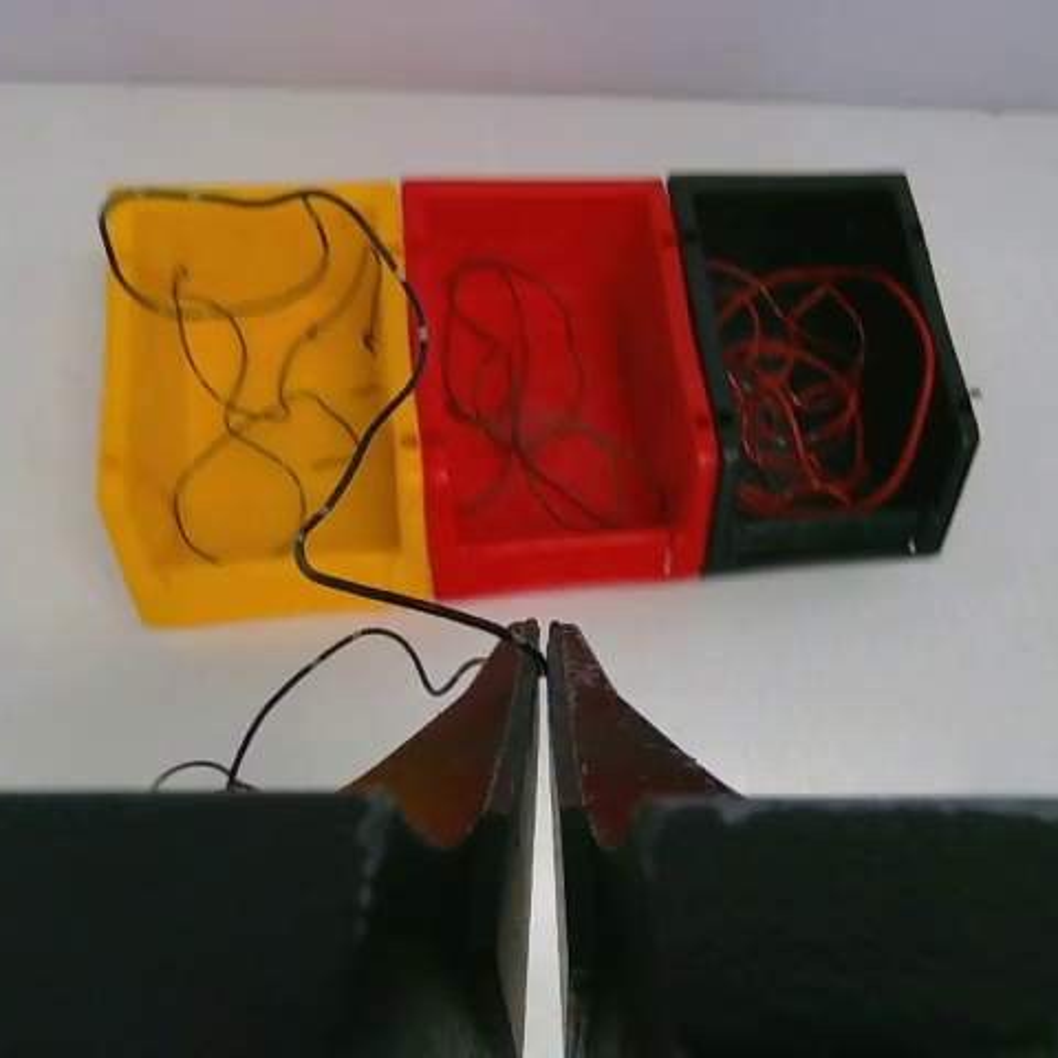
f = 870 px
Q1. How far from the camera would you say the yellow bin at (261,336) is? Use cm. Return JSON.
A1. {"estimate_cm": 42.1}

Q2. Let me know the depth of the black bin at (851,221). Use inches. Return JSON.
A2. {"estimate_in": 16.5}

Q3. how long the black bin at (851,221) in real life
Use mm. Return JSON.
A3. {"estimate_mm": 177}

